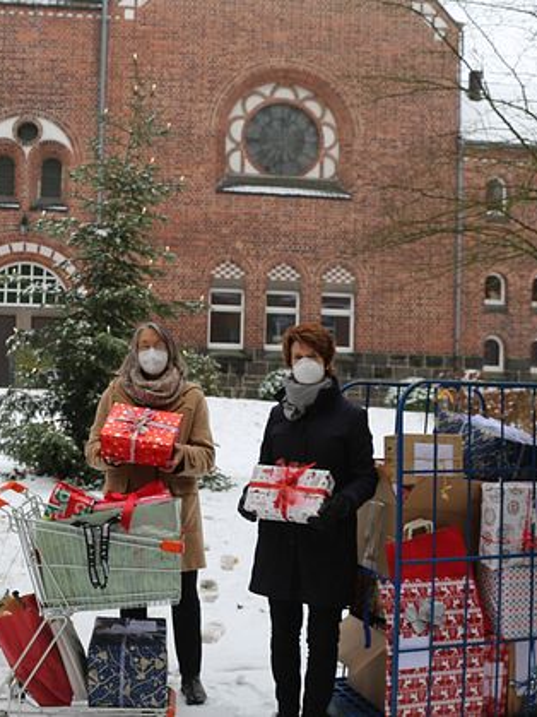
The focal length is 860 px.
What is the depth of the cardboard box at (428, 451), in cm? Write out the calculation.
Edge pixels: (383, 453), (463, 453)
Physical size ~ 37.2 cm
Apparent size = 463 - 383 = 80 px
Distance from the camera = focal length * physical size / apparent size = 860 * 37.2 / 80 = 399.9 cm
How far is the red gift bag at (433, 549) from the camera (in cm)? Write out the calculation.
Edge pixels: (387, 557), (468, 551)
Physical size ~ 37.9 cm
Apparent size = sqrt((468 - 387)**2 + (557 - 551)**2) = 81 px
Distance from the camera = focal length * physical size / apparent size = 860 * 37.9 / 81 = 402.4 cm
